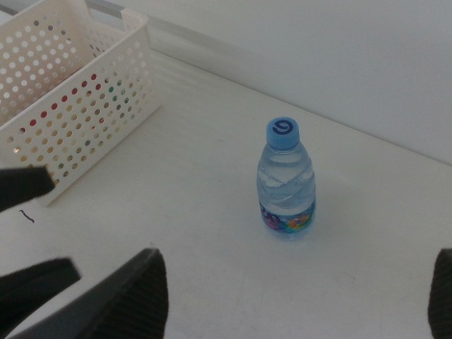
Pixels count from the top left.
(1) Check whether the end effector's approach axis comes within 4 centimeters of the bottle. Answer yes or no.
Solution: No
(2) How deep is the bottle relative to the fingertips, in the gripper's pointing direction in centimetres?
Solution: 30.9
